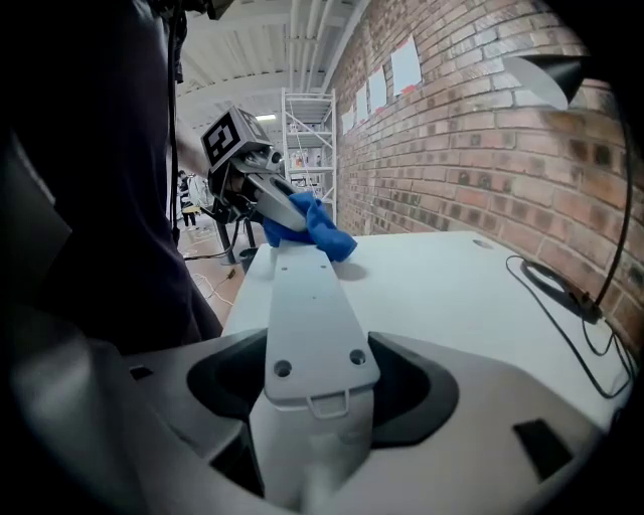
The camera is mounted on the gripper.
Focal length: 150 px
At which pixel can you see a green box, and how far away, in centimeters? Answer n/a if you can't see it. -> n/a
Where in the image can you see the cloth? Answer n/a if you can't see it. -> x=319, y=228
